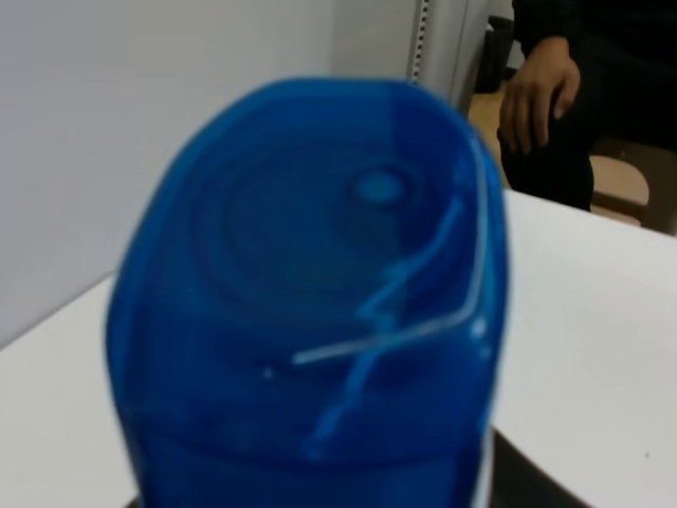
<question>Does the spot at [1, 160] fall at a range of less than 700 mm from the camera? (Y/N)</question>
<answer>Y</answer>
